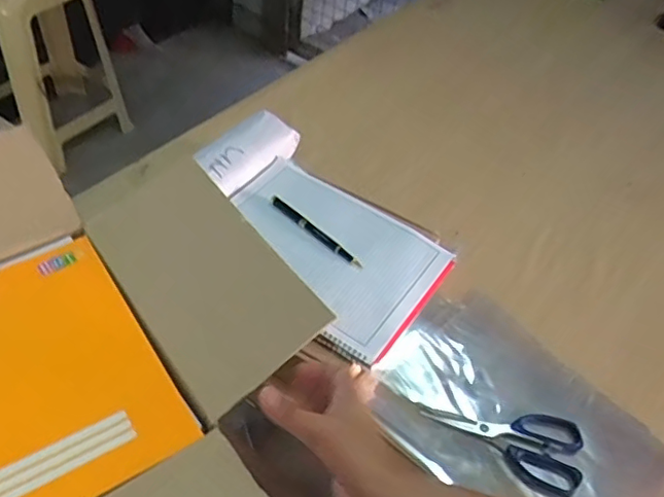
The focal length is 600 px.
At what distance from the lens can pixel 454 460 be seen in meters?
0.695

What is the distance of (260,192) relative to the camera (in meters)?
0.842

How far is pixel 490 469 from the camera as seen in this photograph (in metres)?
0.694

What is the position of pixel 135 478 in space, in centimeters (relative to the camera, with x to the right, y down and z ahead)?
(-15.4, 18.1, 44.9)

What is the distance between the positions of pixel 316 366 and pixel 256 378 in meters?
0.054

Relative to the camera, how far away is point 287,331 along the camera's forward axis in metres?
0.516

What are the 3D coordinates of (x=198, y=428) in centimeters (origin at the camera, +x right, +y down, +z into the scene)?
(-11.0, 14.8, 47.5)

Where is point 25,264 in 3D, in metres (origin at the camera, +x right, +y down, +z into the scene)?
(-0.305, 0.016, 0.572)

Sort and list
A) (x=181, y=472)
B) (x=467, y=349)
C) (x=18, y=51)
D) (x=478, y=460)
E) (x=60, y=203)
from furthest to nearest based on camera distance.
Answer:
(x=18, y=51) → (x=467, y=349) → (x=478, y=460) → (x=60, y=203) → (x=181, y=472)

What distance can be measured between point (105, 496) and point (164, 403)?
0.282 feet

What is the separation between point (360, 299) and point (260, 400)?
314mm

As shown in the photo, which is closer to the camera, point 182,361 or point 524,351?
point 182,361

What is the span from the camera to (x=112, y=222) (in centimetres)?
61.9

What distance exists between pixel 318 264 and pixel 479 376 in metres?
0.250

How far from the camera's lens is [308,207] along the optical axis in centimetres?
82.2

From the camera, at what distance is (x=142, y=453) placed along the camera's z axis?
1.512ft

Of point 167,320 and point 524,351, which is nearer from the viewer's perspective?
point 167,320

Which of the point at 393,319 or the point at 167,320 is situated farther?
the point at 393,319

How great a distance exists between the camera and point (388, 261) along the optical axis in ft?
2.596

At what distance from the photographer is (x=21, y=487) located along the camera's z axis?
0.427 m

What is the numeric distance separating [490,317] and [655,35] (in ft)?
4.294

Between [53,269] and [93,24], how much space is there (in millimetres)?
2190

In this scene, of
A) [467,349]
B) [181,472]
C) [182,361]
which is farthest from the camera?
[467,349]
